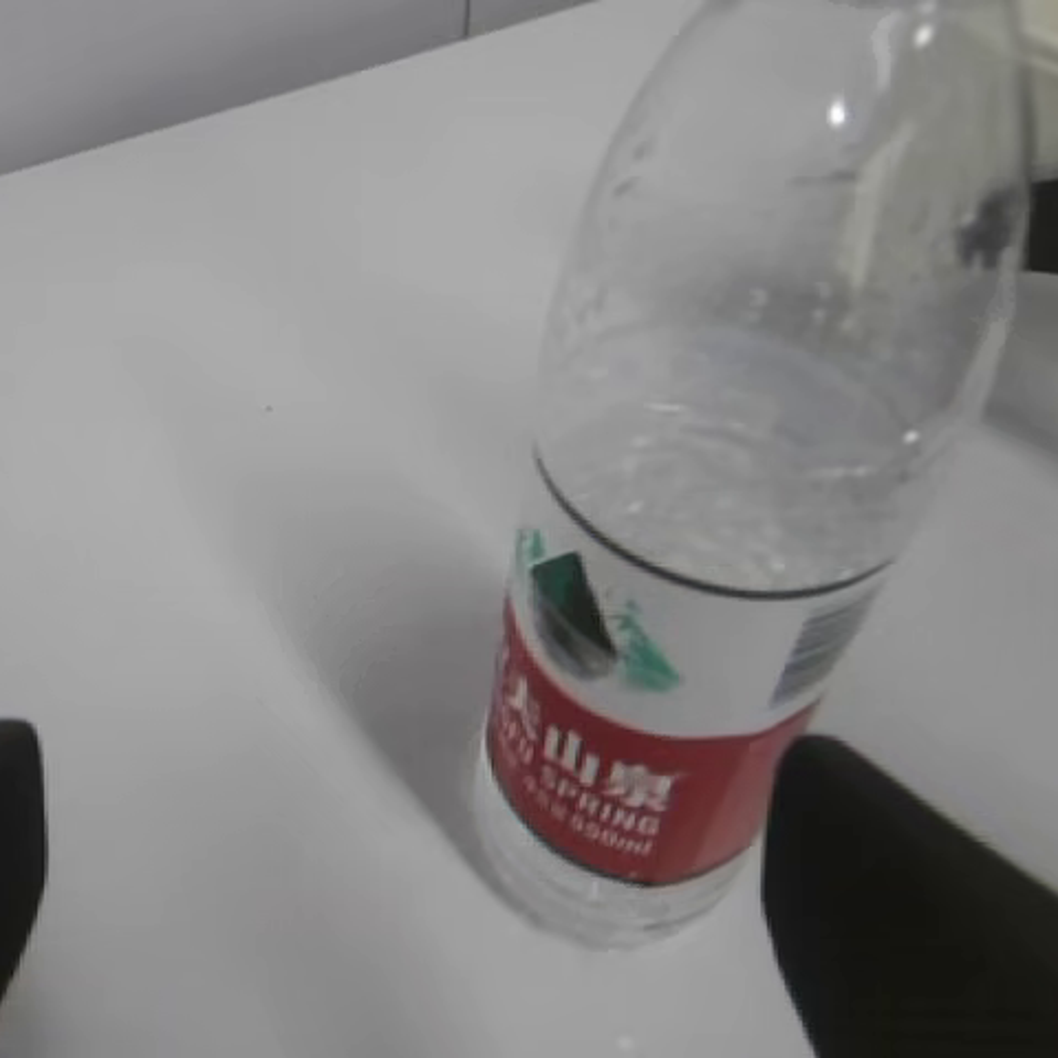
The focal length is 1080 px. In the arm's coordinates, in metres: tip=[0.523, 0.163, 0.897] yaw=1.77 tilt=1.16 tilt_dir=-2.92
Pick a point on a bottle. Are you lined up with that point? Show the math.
Bottle: at (673, 505)
Going straight down, the gripper lands: below the picture
Error right in the picture ≈ 0.037 m
Error up in the picture ≈ 0.048 m
Picture right, in the arm's axes = (cos(yaw), sin(yaw)) = (cos(1.77), sin(1.77)) = (-0.198, 0.980)
Picture up, in the arm's axes = (-sin(yaw), cos(yaw)) = (-0.980, -0.198)
Move = error right × picture right + error up × picture up = 0.037 × (-0.198, 0.980) + 0.048 × (-0.980, -0.198) = (-0.054, 0.027) m
Target = tip + move = (0.523, 0.163) + (-0.054, 0.027) = (0.469, 0.190) m
Distance to move = √((-0.054)² + 0.027²) = 0.060 m
Lined up (within 0.02 m)? 0.060 ≥ 0.02, so no
